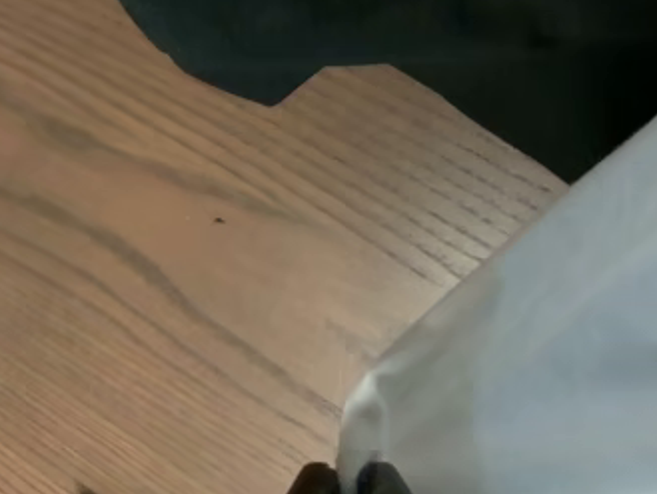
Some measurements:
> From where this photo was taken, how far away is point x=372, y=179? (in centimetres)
It's roughly 24.2 cm from the lens.
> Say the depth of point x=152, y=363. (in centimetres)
It's roughly 31.2 cm from the lens.
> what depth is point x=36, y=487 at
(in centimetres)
It's about 37.6 cm away.
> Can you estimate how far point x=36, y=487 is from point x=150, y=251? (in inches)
7.1 in
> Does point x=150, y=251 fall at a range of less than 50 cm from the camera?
yes
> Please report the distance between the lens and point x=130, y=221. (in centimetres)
29.9 cm from the camera.
